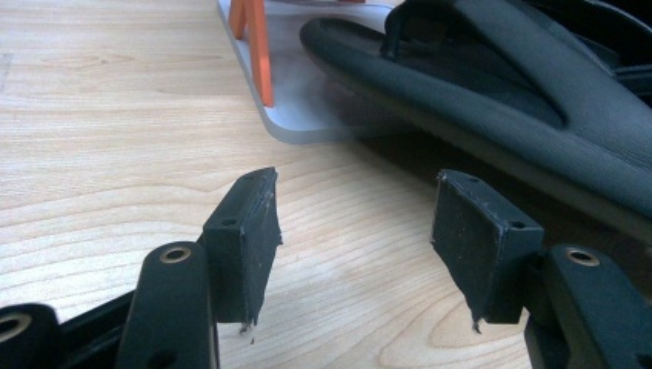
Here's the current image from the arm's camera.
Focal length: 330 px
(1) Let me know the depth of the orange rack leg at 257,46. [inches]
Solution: 9.2
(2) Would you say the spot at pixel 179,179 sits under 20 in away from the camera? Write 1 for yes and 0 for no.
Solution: 1
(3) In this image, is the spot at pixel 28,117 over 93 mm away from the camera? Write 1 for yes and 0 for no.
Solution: 1
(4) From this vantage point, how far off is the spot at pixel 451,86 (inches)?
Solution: 6.0
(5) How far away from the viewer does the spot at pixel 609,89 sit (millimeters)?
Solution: 133
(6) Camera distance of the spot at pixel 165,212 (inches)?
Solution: 7.1
